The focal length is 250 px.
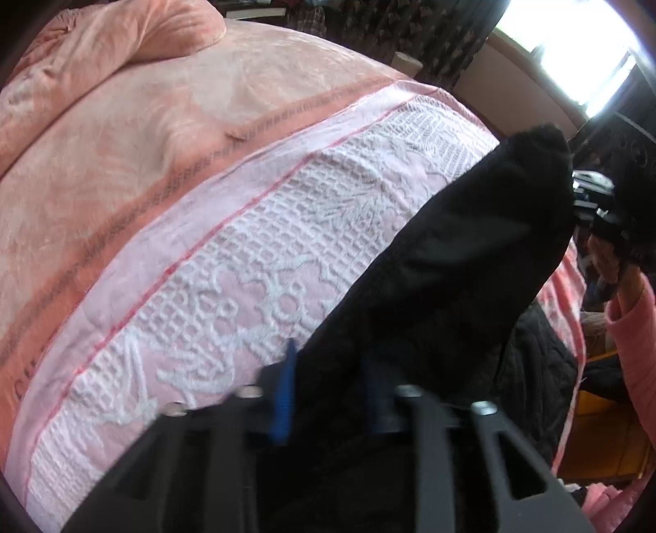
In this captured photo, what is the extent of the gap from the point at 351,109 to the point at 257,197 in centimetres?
23.9

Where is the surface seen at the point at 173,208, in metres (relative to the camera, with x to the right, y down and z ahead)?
(-0.144, -0.067, 0.195)

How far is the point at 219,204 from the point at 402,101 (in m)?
0.428

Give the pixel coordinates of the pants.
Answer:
[443, 254]

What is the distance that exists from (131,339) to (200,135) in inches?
9.40

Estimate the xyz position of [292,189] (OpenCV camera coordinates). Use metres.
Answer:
(-0.037, -0.091, 0.239)

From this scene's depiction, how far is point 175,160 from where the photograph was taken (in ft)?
0.709

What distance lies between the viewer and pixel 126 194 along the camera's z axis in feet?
0.608

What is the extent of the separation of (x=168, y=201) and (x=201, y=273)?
0.086 m

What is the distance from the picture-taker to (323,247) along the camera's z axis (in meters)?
0.226

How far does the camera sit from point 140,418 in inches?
5.10

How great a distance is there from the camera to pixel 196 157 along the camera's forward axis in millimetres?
224

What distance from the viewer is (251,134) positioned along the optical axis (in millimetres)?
254

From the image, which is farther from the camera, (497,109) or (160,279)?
(497,109)

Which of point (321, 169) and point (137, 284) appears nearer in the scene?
point (137, 284)

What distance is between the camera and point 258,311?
0.190m

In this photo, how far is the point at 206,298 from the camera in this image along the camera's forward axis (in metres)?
0.180

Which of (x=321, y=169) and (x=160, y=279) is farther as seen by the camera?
(x=321, y=169)
